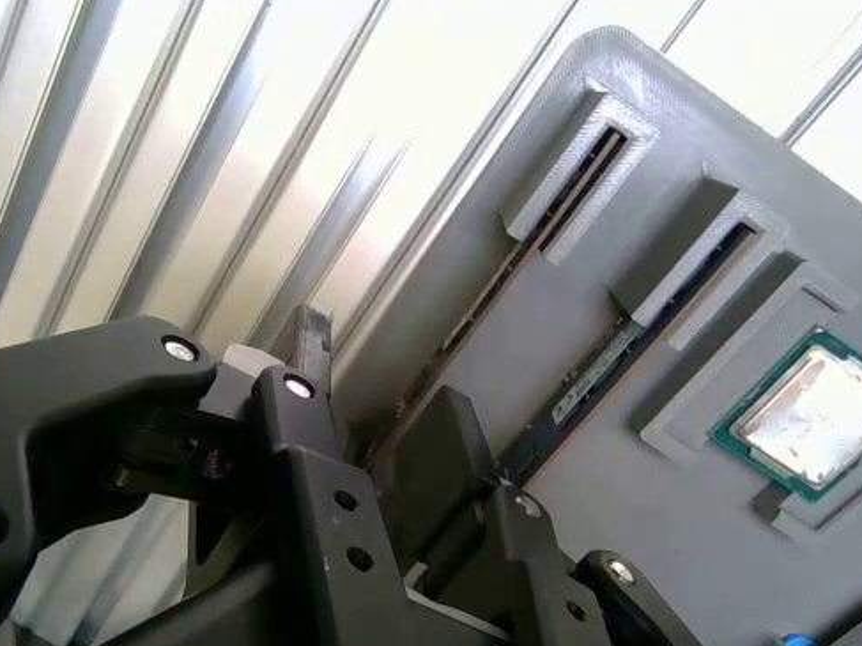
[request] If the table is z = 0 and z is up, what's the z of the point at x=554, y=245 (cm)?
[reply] 2.6
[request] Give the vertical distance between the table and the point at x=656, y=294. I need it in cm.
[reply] 2.0
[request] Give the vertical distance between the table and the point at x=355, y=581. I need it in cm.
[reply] 12.7
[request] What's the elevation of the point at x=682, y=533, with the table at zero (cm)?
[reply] 0.0
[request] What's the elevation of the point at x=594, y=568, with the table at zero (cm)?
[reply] 8.9
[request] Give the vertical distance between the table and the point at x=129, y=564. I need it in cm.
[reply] 0.0
